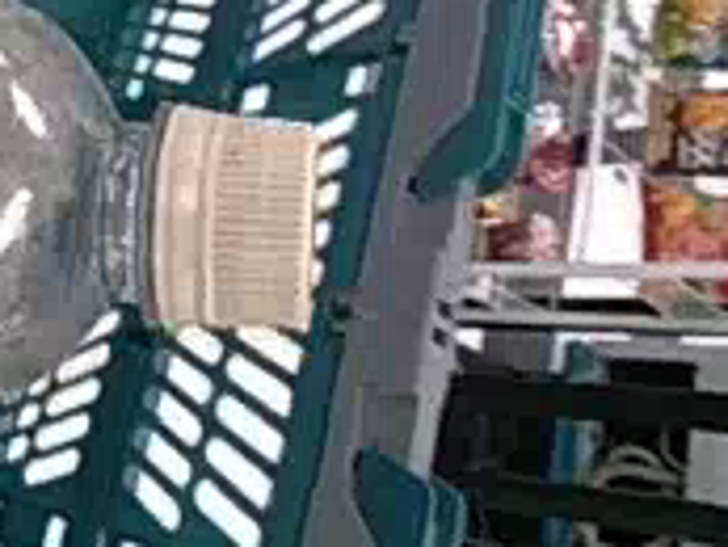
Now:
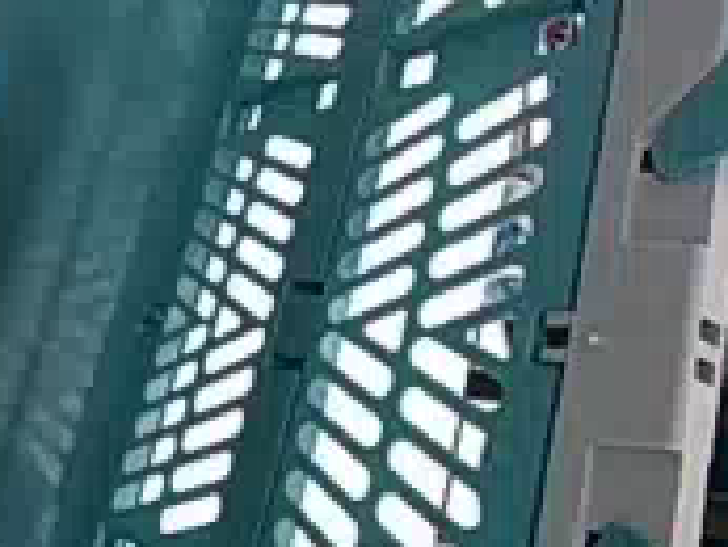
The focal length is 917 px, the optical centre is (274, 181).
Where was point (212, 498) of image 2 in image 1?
[71, 453]
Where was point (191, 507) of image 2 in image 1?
[52, 461]
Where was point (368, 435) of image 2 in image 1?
[201, 393]
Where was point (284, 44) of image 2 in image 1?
[144, 67]
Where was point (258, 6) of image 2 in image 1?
[123, 31]
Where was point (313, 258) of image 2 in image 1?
hidden
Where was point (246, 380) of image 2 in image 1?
[103, 354]
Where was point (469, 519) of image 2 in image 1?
[275, 454]
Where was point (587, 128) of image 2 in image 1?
[373, 156]
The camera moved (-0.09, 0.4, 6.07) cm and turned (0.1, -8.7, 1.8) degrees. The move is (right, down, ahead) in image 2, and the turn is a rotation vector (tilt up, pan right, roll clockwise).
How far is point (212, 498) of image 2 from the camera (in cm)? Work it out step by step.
Match in image 1: (71, 453)
Lens distortion: small
With the camera's turn undone = (71, 453) rotated by (-0.1, 8.7, -1.8) degrees = (222, 453)
Parallax in y = 453 − 498 = -45 px
Pixels from centre = 453 − 181 = 272 px
Depth = (focal length × move down − pixels from centre × move ahead) / parallax = (917 × 0.4 − 272 × 6.07) / (-45) = (366.8 − 1651.04) / (-45) = -1284.24 / (-45) = 28.5 cm
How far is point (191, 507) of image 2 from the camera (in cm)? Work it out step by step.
Match in image 1: (52, 461)
Lens distortion: small
With the camera's turn undone = (52, 461) rotated by (-0.1, 8.7, -1.8) degrees = (204, 461)
Parallax in y = 461 − 507 = -46 px
Pixels from centre = 461 − 181 = 280 px
Depth = (focal length × move down − pixels from centre × move ahead) / parallax = (917 × 0.4 − 280 × 6.07) / (-46) = (366.8 − 1699.6) / (-46) = -1332.8 / (-46) = 29.0 cm
